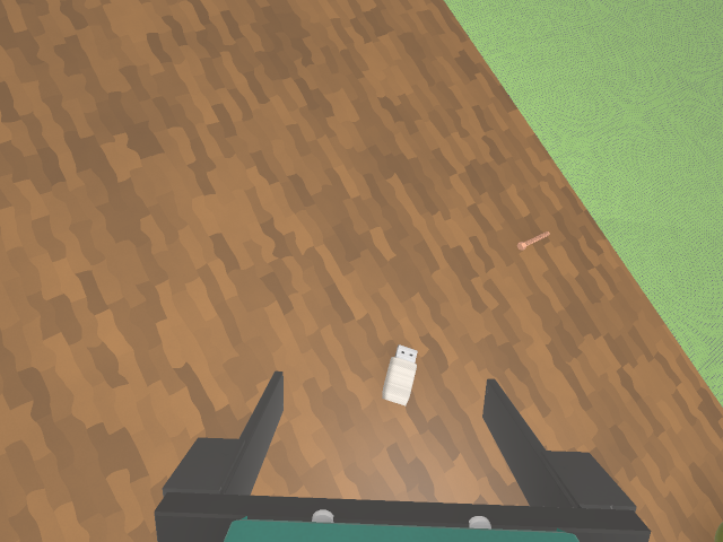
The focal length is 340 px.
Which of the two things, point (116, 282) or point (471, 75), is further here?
point (471, 75)

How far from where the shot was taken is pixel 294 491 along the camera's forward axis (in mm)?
203

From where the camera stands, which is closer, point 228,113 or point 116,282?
point 116,282

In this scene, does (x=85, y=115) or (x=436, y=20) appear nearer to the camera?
(x=85, y=115)

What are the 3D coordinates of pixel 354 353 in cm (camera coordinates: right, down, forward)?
(-0.5, 5.7, 23.2)

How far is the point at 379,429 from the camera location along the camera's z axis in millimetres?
223

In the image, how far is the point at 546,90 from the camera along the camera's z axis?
5.237ft

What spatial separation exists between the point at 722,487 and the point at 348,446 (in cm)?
30.4

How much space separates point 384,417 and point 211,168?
21.2 centimetres

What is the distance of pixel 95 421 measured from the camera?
191 mm

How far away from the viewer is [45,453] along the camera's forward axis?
0.183 m

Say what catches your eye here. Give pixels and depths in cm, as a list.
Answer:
- bolt (531, 241): 28.3 cm
- plug (400, 376): 22.5 cm

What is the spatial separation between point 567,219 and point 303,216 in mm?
234

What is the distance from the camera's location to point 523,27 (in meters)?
1.678

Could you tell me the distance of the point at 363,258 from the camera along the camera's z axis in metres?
0.251

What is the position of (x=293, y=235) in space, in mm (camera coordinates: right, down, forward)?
(-49, -26, 244)

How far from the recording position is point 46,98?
0.231 meters

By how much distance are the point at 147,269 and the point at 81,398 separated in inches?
3.17
